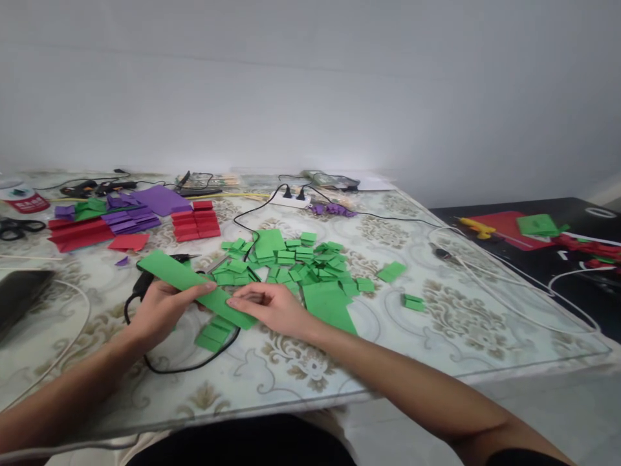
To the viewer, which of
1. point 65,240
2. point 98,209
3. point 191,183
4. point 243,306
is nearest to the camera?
point 243,306

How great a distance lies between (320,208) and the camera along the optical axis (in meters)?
0.659

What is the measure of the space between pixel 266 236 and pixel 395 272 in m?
0.318

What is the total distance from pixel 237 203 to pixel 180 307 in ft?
1.526

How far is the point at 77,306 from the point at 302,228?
523 millimetres

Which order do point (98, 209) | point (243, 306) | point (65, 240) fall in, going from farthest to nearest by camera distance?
point (98, 209), point (65, 240), point (243, 306)

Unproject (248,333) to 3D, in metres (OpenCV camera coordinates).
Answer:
(-0.103, 0.223, 0.331)

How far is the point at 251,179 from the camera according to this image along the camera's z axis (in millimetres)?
783

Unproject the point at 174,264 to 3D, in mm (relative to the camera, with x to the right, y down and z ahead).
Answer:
(-197, 62, 266)

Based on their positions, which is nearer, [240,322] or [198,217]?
[240,322]

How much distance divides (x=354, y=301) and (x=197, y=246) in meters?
0.381

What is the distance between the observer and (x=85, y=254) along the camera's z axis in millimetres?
362

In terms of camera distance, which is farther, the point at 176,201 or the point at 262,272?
the point at 176,201

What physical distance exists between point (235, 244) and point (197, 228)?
0.374ft

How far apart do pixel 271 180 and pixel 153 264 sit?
2.124ft

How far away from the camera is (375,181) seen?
2.908ft

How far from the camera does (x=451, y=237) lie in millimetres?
699

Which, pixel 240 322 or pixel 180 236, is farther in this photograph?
pixel 180 236

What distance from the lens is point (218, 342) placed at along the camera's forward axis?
300 mm

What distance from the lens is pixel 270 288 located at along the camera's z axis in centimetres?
30.2

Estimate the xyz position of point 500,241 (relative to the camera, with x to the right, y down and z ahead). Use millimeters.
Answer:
(608, 35, 828)

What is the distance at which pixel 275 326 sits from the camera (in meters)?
0.269

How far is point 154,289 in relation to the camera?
249 mm
